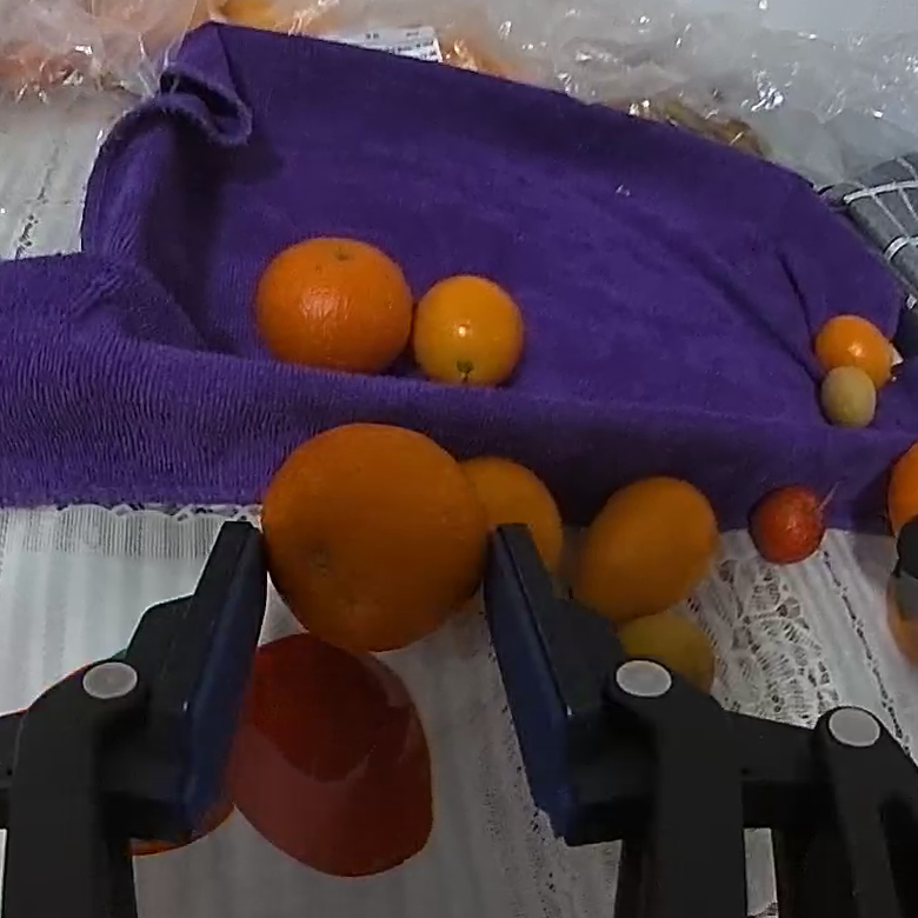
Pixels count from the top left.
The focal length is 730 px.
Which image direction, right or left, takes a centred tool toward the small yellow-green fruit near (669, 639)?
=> right
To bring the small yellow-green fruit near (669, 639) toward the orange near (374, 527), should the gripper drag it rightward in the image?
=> no
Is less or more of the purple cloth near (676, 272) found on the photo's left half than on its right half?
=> less
